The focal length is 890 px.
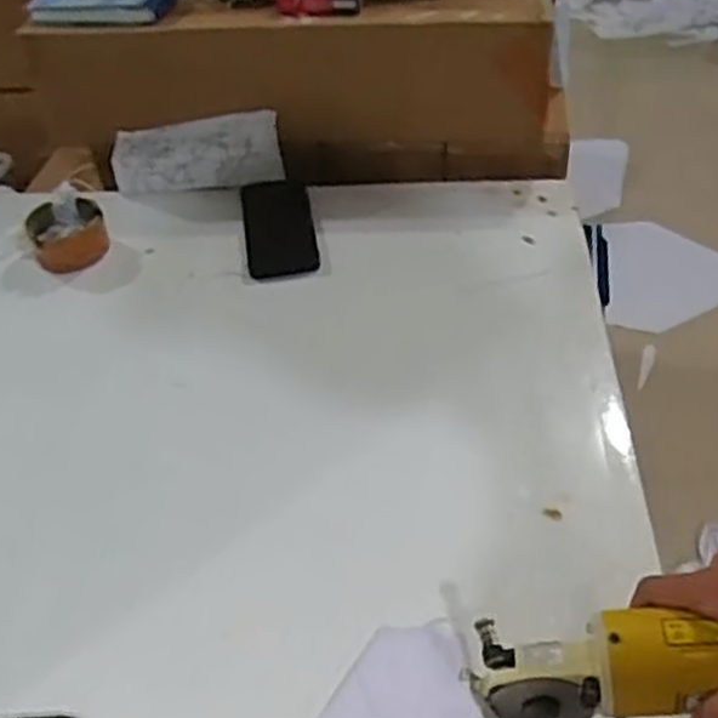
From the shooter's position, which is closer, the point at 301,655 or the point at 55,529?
the point at 301,655

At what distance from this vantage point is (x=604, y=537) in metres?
0.690

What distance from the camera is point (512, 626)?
64.7cm

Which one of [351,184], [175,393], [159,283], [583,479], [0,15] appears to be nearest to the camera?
[583,479]

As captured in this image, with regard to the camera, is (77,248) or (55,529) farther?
(77,248)

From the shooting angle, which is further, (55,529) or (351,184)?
(351,184)

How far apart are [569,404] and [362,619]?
0.263m

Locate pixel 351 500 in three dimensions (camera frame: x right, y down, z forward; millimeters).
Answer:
(-6, 114, 731)

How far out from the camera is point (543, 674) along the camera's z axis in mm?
540

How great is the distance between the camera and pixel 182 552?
70.9 cm

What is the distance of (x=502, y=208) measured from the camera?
101.2 centimetres

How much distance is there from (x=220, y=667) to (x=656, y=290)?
66.44 inches

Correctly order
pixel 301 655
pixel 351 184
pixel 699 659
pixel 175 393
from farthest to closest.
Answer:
pixel 351 184, pixel 175 393, pixel 301 655, pixel 699 659

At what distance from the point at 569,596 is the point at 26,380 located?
537mm

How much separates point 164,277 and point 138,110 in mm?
263

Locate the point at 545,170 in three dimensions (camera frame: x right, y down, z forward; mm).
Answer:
(226, -229, 1054)

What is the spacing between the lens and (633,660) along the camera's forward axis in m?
0.530

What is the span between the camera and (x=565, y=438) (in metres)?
0.755

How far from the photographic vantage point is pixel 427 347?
83.4 centimetres

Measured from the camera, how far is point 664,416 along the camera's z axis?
1.890 metres

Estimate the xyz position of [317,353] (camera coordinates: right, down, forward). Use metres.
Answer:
(-0.040, -0.006, 0.846)

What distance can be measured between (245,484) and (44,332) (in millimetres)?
308

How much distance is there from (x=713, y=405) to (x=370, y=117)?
122.9cm
